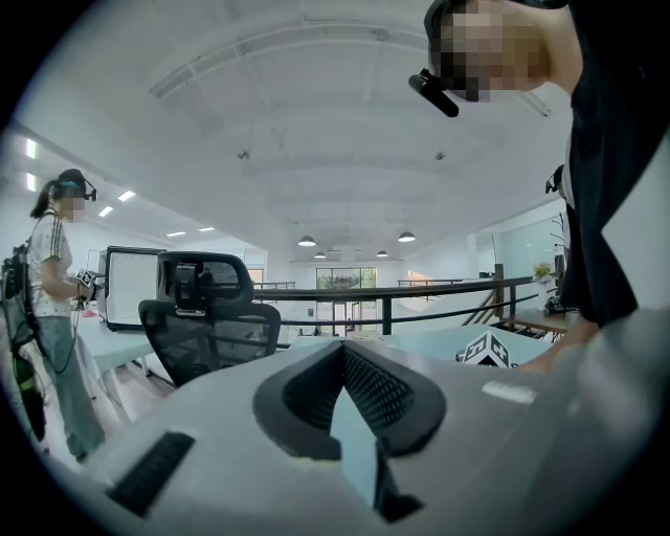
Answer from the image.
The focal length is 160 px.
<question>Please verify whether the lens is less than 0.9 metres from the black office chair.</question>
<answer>Yes</answer>
